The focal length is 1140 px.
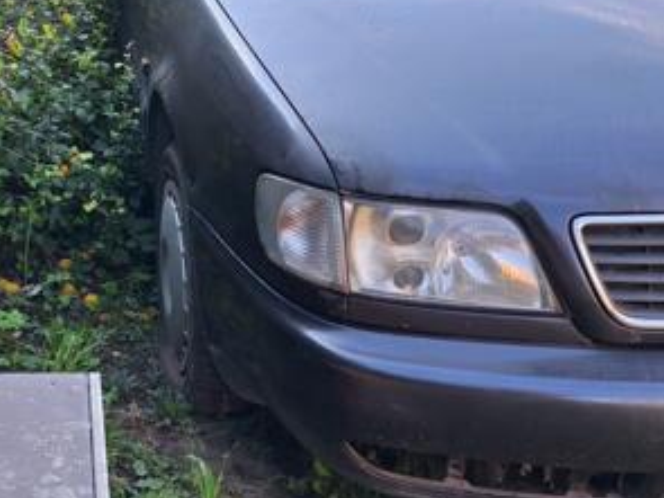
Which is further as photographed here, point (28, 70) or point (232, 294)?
point (28, 70)

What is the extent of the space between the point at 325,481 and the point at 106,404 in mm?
606

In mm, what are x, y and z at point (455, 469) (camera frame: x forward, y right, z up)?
(2183, 221, -399)

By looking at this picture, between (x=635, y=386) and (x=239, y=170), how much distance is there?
0.85 metres

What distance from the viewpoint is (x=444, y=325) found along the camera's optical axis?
211 cm

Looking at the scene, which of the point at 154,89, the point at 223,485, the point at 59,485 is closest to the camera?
the point at 59,485

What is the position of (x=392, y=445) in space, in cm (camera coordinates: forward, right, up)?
(210, 10, -34)

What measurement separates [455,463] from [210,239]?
2.33ft

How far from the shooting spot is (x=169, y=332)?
122 inches

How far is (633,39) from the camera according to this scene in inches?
98.1

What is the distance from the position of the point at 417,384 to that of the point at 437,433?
0.10 m

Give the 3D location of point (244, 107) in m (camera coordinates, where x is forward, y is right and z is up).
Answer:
(2.36, -0.18, 0.30)

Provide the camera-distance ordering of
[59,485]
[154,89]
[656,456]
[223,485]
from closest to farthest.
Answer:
[59,485], [656,456], [223,485], [154,89]

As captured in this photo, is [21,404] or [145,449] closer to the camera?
[21,404]

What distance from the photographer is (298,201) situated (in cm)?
216

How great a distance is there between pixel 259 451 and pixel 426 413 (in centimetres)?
91

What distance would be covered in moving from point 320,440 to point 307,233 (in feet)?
1.26

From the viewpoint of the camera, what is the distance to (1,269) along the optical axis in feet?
11.6

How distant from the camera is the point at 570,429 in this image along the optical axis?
2.03 m

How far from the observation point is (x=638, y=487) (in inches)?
83.7

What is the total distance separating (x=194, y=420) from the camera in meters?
2.91

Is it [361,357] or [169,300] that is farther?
[169,300]

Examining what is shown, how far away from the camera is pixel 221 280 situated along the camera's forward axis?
243cm
